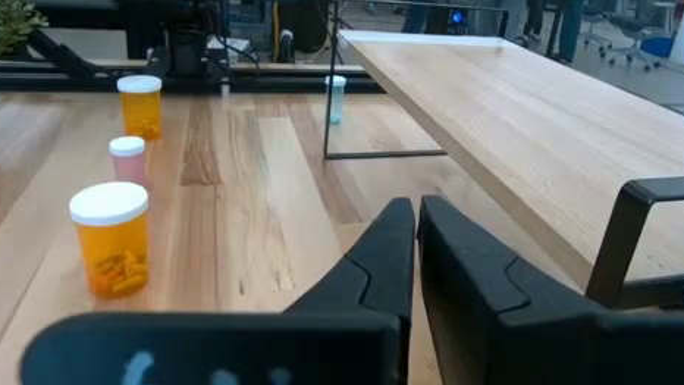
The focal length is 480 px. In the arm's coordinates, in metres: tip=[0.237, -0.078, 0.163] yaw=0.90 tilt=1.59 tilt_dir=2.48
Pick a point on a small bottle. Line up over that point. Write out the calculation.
Small bottle: at (125, 147)
Going straight down, the gripper lands: below the picture
Offset right in the picture ≈ -0.203 m
Offset up in the picture ≈ 0.267 m
Picture right, in the arm's axes = (cos(yaw), sin(yaw)) = (cos(0.90), sin(0.90)) = (0.622, 0.783)
Picture up, in the arm's axes = (-sin(yaw), cos(yaw)) = (-0.783, 0.622)
Move = offset right × picture right + offset up × picture up = -0.203 × (0.622, 0.783) + 0.267 × (-0.783, 0.622) = (-0.335, 0.007) m
New position = tip + move = (0.237, -0.078) + (-0.335, 0.007) = (-0.098, -0.071) m
Length of the move = √((-0.335)² + 0.007²) = 0.335 m
Lined up before the move (within 0.02 m)? 0.335 ≥ 0.02, so no
